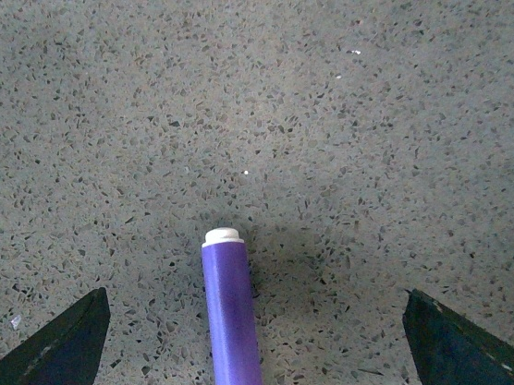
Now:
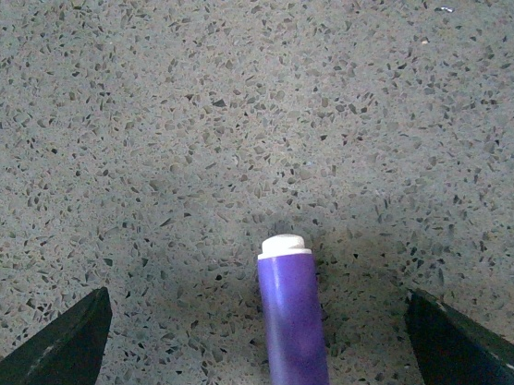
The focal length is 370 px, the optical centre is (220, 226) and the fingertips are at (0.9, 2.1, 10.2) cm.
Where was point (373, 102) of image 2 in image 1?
[297, 124]
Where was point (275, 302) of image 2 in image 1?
[214, 281]
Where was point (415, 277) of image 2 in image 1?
[328, 262]
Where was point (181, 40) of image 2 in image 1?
[144, 72]
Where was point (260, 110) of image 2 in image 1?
[207, 129]
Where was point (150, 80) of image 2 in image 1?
[118, 104]
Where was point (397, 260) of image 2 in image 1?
[314, 249]
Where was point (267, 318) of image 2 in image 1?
[208, 295]
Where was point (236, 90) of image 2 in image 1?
[188, 113]
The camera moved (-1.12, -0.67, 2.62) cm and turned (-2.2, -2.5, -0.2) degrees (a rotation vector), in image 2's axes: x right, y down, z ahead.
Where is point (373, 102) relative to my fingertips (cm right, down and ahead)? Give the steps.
In image 1: (297, 124)
Lens distortion: small
Without the rotation = (297, 124) rotated by (2.2, 2.5, 0.2) degrees = (315, 108)
Shift in x = 315 - 373 = -58 px
Pixels from centre = 315 - 220 = 95 px
Depth = (focal length * move right - pixels from centre * move ahead) / shift = (370 * (-1.12) - 95 * 2.62) / (-58) = (-414.4 - 248.9) / (-58) = -663.3 / (-58) = 11.4 cm
Right of the camera = (x - centre x) * depth / focal length = (373 - 220) * 11.4 / 370 = 4.7 cm
Down from the camera = (y - centre y) * depth / focal length = (102 - 226) * 11.4 / 370 = -3.8 cm
From the fingertips = (right, down, depth) - fingertips = (4.7, -3.8, 11.4) - (0.9, 2.1, 10.2) = (3.8, -5.9, 1.2) cm
Would the fingertips close on that exact spot? no
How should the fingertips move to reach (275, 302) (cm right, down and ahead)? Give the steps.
In image 1: (214, 281)
Lens distortion: small
Without the rotation = (214, 281) rotated by (2.2, 2.5, 0.2) degrees = (230, 267)
Shift in x = 230 - 275 = -45 px
Pixels from centre = 230 - 220 = 10 px
Depth = (focal length * move right - pixels from centre * move ahead) / shift = (370 * (-1.12) - 10 * 2.62) / (-45) = (-414.4 - 26.2) / (-45) = -440.6 / (-45) = 9.8 cm
Right of the camera = (x - centre x) * depth / focal length = (275 - 220) * 9.8 / 370 = 1.5 cm
Down from the camera = (y - centre y) * depth / focal length = (302 - 226) * 9.8 / 370 = 2.0 cm
From the fingertips = (right, down, depth) - fingertips = (1.5, 2.0, 9.8) - (0.9, 2.1, 10.2) = (0.6, -0.1, -0.4) cm
Would the fingertips close on that exact spot? yes
